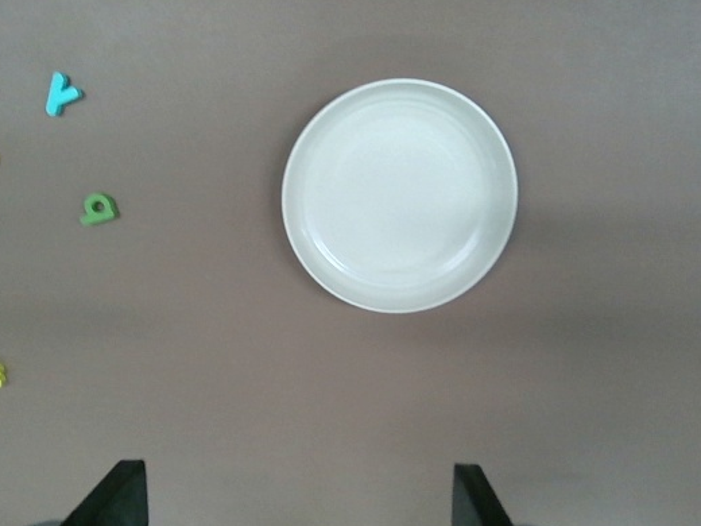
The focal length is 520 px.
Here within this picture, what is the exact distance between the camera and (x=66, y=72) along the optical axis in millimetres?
434

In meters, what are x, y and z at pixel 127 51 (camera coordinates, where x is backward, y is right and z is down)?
(-0.430, -0.184, -0.174)

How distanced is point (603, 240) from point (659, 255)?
0.06 metres

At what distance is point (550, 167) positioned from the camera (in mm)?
461

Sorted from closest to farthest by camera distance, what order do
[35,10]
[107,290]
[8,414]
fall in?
1. [35,10]
2. [107,290]
3. [8,414]

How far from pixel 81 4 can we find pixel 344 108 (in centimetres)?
22.7

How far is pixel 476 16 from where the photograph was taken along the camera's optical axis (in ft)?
1.40

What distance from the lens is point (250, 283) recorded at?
48.9cm

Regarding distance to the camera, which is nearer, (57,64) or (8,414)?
(57,64)

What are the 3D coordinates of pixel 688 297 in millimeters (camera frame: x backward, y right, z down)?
(-494, 318, 33)

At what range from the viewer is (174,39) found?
0.43 m

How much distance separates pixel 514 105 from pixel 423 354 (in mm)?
239

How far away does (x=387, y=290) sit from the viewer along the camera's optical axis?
0.48 metres

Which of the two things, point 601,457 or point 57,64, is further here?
point 601,457

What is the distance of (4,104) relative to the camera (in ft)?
1.44

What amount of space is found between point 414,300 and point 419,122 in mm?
155

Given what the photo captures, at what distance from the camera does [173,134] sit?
449 mm
